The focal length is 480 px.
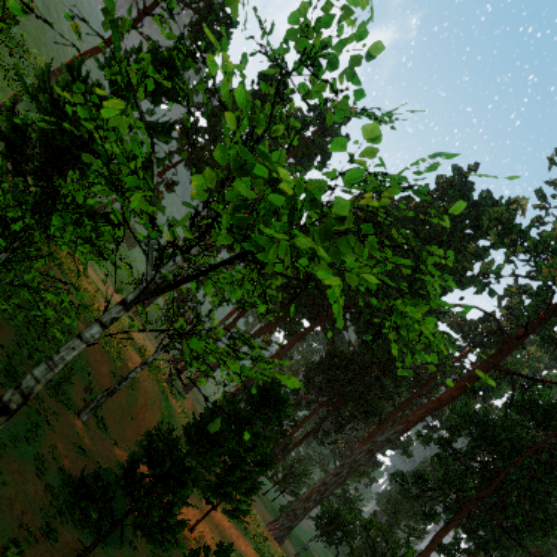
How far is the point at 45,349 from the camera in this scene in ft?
72.4

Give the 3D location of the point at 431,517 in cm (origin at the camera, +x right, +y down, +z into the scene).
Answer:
(1080, 1729, 3364)

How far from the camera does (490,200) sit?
51.8m

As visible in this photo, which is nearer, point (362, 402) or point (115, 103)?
point (115, 103)

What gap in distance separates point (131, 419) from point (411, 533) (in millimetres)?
26368

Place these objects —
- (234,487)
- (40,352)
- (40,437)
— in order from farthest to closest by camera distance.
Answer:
(40,352), (234,487), (40,437)

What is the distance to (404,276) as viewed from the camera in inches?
1997

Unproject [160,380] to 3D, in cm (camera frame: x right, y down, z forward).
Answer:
(-903, 780, 3438)

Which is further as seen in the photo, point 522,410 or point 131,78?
point 522,410

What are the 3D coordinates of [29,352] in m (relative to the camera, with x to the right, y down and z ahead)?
(-11.63, 3.43, 20.53)

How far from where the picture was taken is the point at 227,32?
36.4 metres

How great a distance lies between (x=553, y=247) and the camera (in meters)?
40.1

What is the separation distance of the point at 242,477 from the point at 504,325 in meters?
45.3

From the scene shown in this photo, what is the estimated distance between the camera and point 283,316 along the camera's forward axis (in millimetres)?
48876

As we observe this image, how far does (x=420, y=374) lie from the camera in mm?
64041

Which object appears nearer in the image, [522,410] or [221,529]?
[221,529]

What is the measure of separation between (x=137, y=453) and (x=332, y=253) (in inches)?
348

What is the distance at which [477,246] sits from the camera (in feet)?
164

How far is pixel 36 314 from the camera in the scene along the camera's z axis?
35.3 feet

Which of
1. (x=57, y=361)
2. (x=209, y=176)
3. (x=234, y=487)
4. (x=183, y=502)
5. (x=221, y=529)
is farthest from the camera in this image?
(x=221, y=529)

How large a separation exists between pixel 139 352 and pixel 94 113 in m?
23.7

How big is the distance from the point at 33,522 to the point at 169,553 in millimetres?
8863

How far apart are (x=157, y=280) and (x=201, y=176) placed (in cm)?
496
